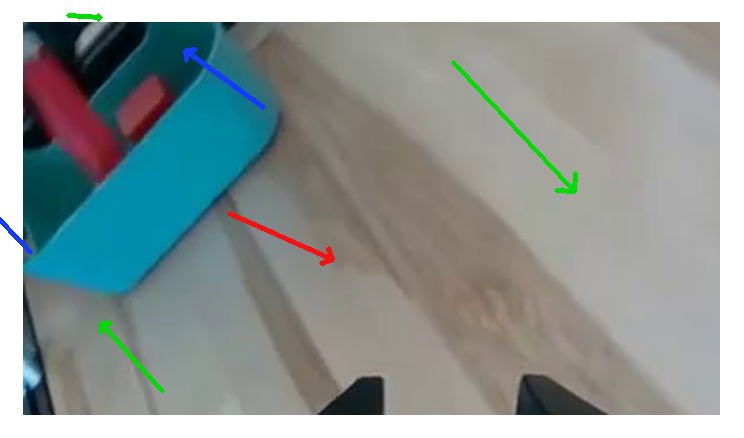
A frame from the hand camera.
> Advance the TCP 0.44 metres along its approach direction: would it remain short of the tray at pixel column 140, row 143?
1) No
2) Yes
1
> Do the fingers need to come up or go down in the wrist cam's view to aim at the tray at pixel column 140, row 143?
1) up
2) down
1
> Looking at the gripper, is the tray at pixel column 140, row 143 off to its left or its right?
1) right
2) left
2
